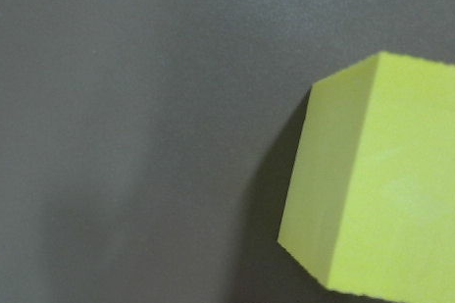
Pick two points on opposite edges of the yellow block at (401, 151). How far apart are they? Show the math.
Actual span ≈ 6.1 cm
Opposite edges: (373, 296), (419, 59)
Span in the image = √((419 − 373)² + (296 − 59)²) = 241 px
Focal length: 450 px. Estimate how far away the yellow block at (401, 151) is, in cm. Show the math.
Depth = focal length × actual span / span in the image = 450 × 6.1 / 241 = 11.4 cm
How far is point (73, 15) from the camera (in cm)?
17.3
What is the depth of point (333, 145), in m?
0.132
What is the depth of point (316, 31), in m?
0.171
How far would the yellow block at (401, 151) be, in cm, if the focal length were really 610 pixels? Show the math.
Depth = focal length × actual span / span in the image = 610 × 6.1 / 241 = 15.4 cm
